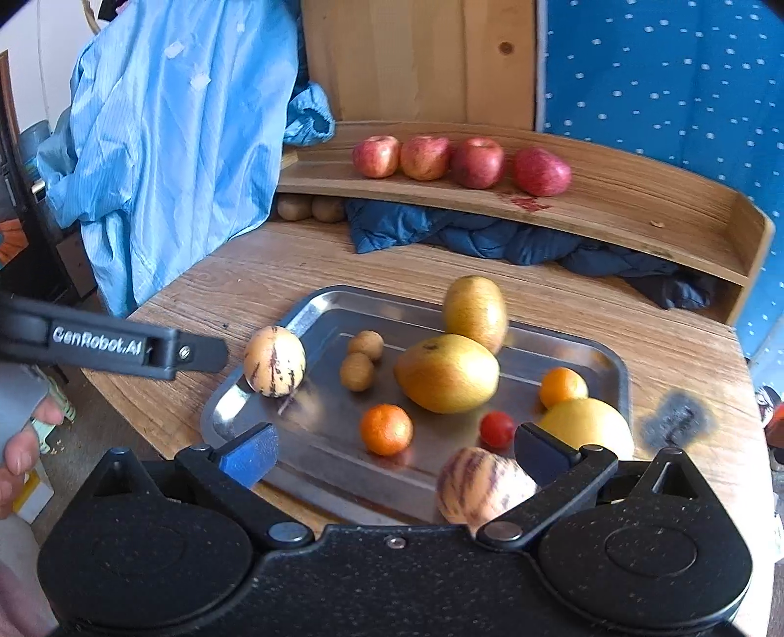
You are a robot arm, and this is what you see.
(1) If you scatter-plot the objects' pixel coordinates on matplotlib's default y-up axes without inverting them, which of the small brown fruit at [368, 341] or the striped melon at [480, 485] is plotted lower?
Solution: the small brown fruit
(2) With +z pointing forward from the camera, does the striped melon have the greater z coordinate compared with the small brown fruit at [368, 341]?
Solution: no
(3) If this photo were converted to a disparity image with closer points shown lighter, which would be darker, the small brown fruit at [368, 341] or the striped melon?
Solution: the small brown fruit
